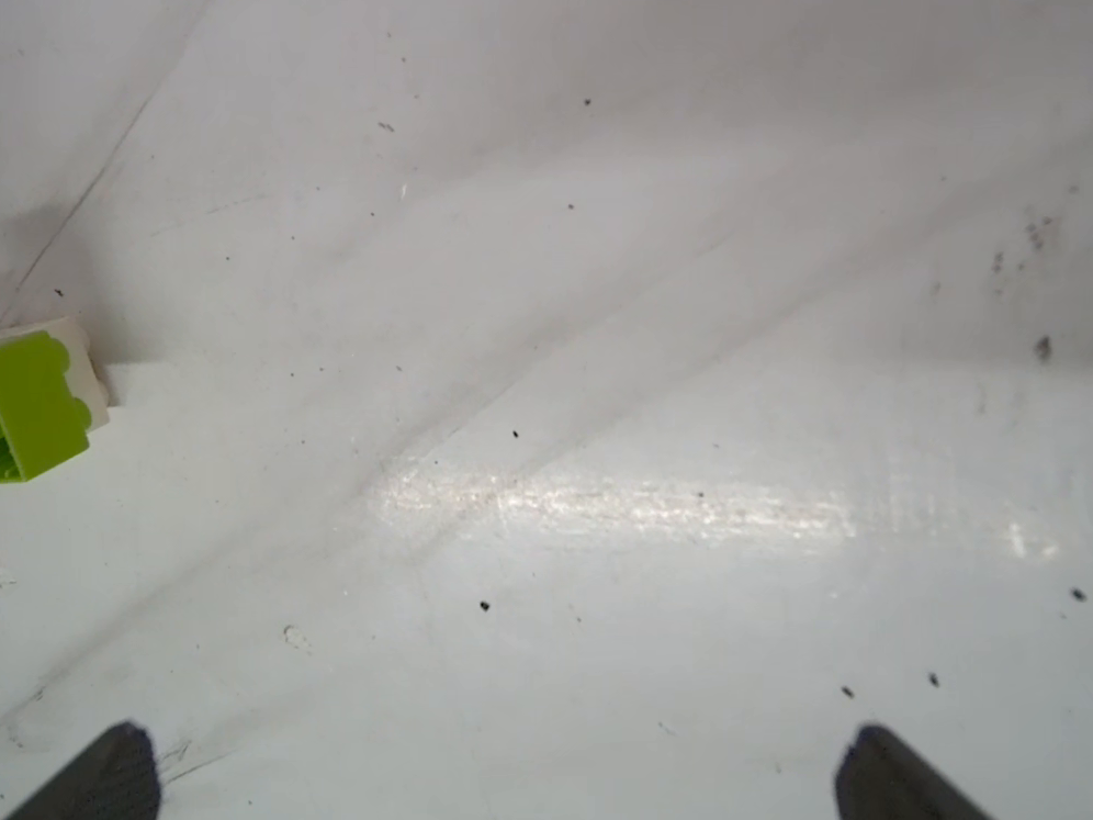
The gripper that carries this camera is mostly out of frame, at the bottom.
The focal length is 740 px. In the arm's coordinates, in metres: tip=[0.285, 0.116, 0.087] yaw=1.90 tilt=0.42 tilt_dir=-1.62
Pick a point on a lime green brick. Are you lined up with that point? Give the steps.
Lime green brick: at (8, 422)
Going straight down, the gripper lands at: (633, 495)
Offset right in the picture: about -0.147 m
Offset up in the picture: about 0.007 m
Picture right, in the arm's axes = (cos(yaw), sin(yaw)) = (cos(1.90), sin(1.90)) = (-0.323, 0.946)
Picture up, in the arm's axes = (-sin(yaw), cos(yaw)) = (-0.946, -0.323)
Move = offset right * picture right + offset up * picture up = -0.147 * (-0.323, 0.946) + 0.007 * (-0.946, -0.323) = (0.041, -0.141) m
Target = tip + move = (0.285, 0.116) + (0.041, -0.141) = (0.326, -0.025) m
Length of the move = sqrt(0.041^2 + (-0.141)^2) = 0.147 m
Lined up (within 0.02 m)? 0.147 >= 0.02, so no
